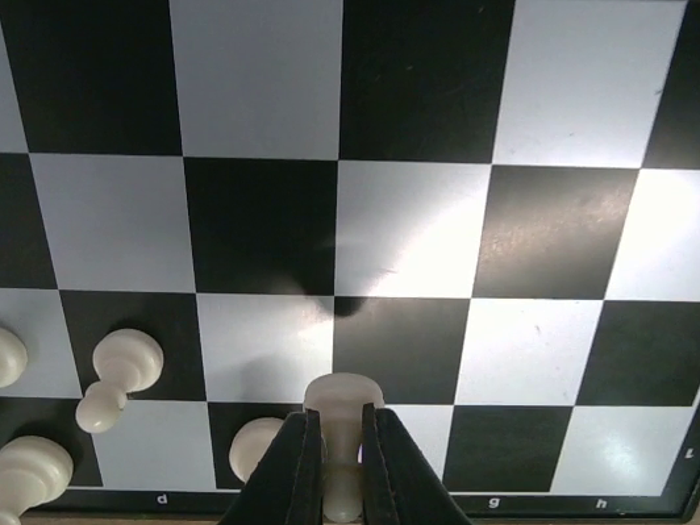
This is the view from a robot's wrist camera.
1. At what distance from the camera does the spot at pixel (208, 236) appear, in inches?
About 4.4 inches.
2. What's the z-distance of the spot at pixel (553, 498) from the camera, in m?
0.150 metres or so.
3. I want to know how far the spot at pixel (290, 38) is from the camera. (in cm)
Around 9.5 centimetres.
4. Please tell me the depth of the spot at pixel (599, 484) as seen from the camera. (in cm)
Maybe 14.8 centimetres.
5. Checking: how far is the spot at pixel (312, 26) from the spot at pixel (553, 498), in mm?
Estimated: 141 millimetres.
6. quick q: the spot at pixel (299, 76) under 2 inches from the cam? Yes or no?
No
